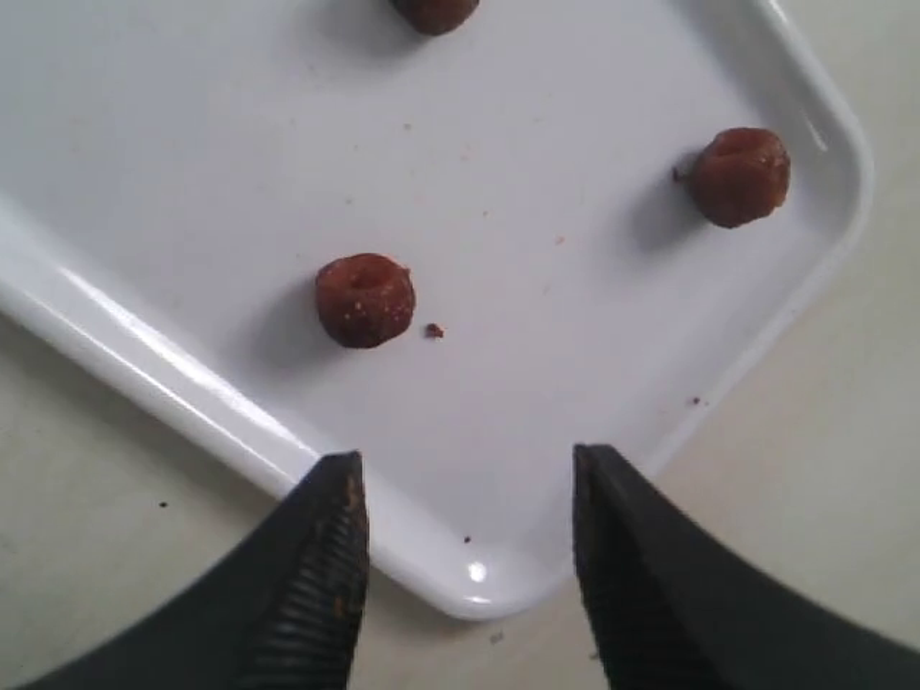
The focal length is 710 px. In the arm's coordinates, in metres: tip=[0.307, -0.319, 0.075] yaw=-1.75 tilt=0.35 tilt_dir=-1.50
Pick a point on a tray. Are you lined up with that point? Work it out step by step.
Tray: at (203, 150)
Spot straight below the gripper: (363, 350)
Offset right in the picture ≈ -0.036 m
Offset up in the picture ≈ 0.054 m
Picture right, in the arm's axes = (cos(yaw), sin(yaw)) = (cos(-1.75), sin(-1.75)) = (-0.178, -0.984)
Picture up, in the arm's axes = (-sin(yaw), cos(yaw)) = (0.984, -0.178)
Move = offset right * picture right + offset up * picture up = -0.036 * (-0.178, -0.984) + 0.054 * (0.984, -0.178) = (0.060, 0.026) m
Goal = tip + move = (0.307, -0.319) + (0.060, 0.026) = (0.367, -0.293) m
Length of the move = sqrt(0.060^2 + 0.026^2) = 0.065 m
Lined up (within 0.02 m)? 0.065 >= 0.02, so no
